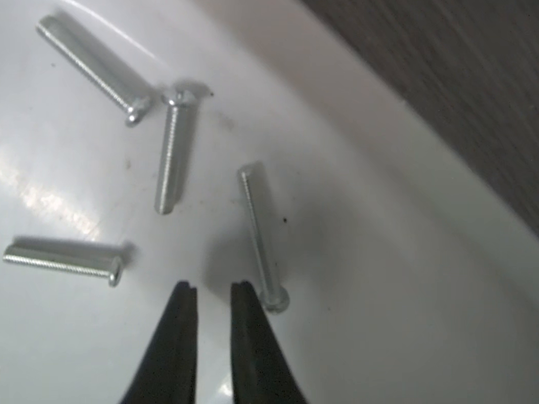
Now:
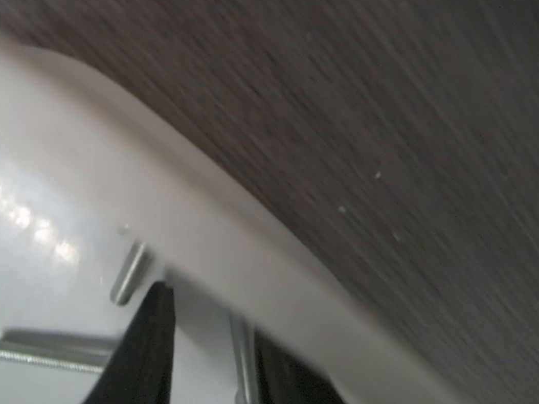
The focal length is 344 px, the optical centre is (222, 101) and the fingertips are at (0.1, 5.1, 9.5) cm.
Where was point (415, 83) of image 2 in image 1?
[440, 9]
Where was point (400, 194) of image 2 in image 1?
[425, 121]
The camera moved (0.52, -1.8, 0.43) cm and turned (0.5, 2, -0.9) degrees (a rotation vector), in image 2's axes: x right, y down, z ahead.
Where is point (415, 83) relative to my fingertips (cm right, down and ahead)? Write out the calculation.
In image 1: (440, 9)
Lens distortion: small
Without the rotation = (440, 9) rotated by (-0.5, -2, 0.9) degrees = (424, 17)
Shift in y = 17 - 83 = -66 px
Pixels from centre = 17 - 101 = -84 px
Depth = (focal length * move down - pixels from centre * move ahead) / shift = (344 * (-1.8) - (-84) * 0.43) / (-66) = (-619.2 - (-36.12)) / (-66) = -583.08 / (-66) = 8.8 cm
Right of the camera = (x - centre x) * depth / focal length = (415 - 222) * 8.8 / 344 = 4.9 cm
Down from the camera = (y - centre y) * depth / focal length = (83 - 101) * 8.8 / 344 = -0.5 cm
From the fingertips = (right, down, depth) - fingertips = (4.9, -0.5, 8.8) - (0.1, 5.1, 9.5) = (4.8, -5.6, -0.7) cm
Between the fingers? no
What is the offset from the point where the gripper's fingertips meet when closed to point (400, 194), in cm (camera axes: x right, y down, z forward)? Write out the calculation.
In image 1: (425, 121)
Lens distortion: small
Without the rotation = (425, 121) rotated by (-0.5, -2, 0.9) degrees = (409, 127)
Shift in y = 127 - 194 = -67 px
Pixels from centre = 127 - 101 = 26 px
Depth = (focal length * move down - pixels from centre * move ahead) / shift = (344 * (-1.8) - 26 * 0.43) / (-67) = (-619.2 - 11.18) / (-67) = -630.38 / (-67) = 9.4 cm
Right of the camera = (x - centre x) * depth / focal length = (400 - 222) * 9.4 / 344 = 4.9 cm
Down from the camera = (y - centre y) * depth / focal length = (194 - 101) * 9.4 / 344 = 2.5 cm
From the fingertips = (right, down, depth) - fingertips = (4.9, 2.5, 9.4) - (0.1, 5.1, 9.5) = (4.8, -2.6, -0.1) cm
Between the fingers? no
